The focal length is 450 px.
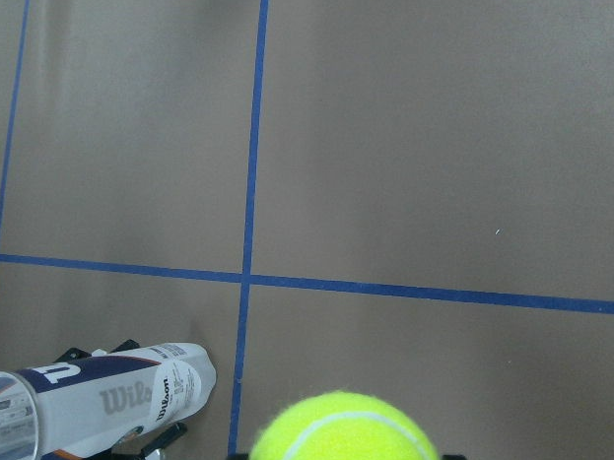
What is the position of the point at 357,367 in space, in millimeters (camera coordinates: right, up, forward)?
(47, -128, 423)

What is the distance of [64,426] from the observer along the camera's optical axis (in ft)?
0.96

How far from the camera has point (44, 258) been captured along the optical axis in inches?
23.30

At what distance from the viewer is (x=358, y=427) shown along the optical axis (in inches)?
5.57

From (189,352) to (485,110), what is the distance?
13.88 inches

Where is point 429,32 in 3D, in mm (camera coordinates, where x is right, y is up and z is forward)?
(115, 187, 427)

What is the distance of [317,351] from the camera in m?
0.44

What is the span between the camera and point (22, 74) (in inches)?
25.43

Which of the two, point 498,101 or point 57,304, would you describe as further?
point 57,304

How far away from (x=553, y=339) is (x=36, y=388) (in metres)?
0.38

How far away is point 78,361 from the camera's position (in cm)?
34.1

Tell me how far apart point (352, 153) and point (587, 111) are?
20.1 cm

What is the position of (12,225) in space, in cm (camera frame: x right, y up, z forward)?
(-40.5, 0.7, 62.2)

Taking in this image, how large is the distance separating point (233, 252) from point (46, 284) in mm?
279

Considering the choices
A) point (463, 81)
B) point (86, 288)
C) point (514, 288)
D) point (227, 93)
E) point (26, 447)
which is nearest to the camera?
point (26, 447)

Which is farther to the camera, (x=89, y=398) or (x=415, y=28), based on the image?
(x=415, y=28)

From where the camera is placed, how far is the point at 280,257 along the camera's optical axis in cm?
46.3

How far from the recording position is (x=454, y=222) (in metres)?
0.40

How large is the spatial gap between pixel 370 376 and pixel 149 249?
0.944 ft

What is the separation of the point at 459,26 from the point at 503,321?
0.880 ft

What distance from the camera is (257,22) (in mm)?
502

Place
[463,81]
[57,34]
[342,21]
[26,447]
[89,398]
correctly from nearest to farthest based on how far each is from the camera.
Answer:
1. [26,447]
2. [89,398]
3. [463,81]
4. [342,21]
5. [57,34]

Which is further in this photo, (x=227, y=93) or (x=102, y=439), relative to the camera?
(x=227, y=93)
